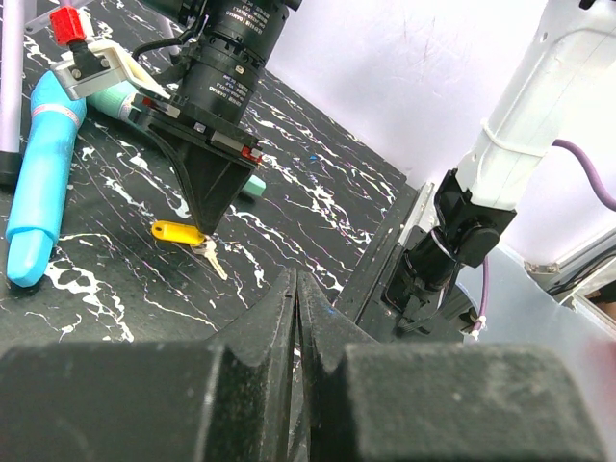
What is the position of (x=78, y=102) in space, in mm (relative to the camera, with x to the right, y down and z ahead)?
(-213, -126, 357)

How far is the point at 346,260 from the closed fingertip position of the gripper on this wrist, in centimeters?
31.5

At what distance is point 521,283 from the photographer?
0.657m

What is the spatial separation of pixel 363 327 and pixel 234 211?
34.6 centimetres

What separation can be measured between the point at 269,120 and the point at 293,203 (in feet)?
0.621

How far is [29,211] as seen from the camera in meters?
0.267

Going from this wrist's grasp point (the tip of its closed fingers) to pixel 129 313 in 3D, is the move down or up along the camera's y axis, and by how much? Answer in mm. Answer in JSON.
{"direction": "down", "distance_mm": 42}

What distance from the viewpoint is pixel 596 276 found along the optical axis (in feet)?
2.149

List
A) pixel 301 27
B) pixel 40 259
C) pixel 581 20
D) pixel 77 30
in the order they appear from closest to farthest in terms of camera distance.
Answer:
pixel 77 30 → pixel 40 259 → pixel 581 20 → pixel 301 27

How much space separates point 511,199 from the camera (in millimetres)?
394

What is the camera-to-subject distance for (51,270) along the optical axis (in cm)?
27.7

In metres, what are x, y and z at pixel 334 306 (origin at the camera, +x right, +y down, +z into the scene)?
(0.009, 0.020, 0.103)

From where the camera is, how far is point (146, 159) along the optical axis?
1.331 ft

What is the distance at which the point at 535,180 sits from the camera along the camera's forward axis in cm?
65.9

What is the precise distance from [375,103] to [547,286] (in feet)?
1.528

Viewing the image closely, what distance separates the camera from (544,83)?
12.40 inches

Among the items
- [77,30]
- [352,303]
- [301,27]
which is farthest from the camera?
[301,27]

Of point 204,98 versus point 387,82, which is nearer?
point 204,98

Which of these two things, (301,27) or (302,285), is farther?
(301,27)

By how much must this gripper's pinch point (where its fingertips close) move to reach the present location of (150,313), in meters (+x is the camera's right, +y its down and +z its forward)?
(-0.116, 0.044, 0.144)

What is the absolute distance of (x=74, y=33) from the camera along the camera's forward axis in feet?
0.763

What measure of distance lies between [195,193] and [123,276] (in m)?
0.088

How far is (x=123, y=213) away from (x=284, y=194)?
20.3 cm

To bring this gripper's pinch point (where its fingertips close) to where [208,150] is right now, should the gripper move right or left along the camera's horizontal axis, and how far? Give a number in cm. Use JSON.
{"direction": "left", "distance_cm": 6.9}

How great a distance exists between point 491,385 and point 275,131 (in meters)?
0.587

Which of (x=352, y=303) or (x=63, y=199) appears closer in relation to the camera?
(x=63, y=199)

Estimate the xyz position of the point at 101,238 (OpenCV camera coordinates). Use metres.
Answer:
(-0.168, 0.003, 0.316)
